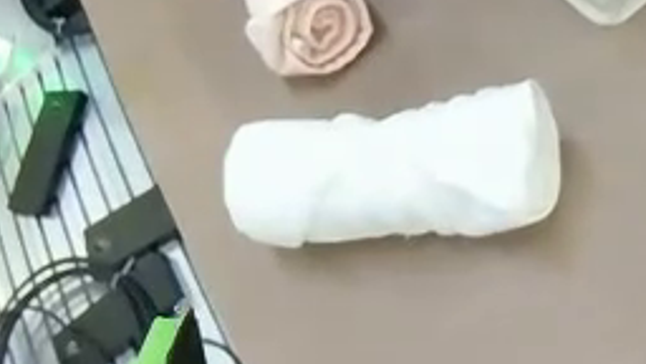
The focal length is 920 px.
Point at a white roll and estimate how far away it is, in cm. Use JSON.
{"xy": [468, 165], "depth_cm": 51.6}
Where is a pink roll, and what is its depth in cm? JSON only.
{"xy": [311, 26], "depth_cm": 65.4}
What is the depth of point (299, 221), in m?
0.561
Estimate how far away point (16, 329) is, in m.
0.870
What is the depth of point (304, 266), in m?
0.621
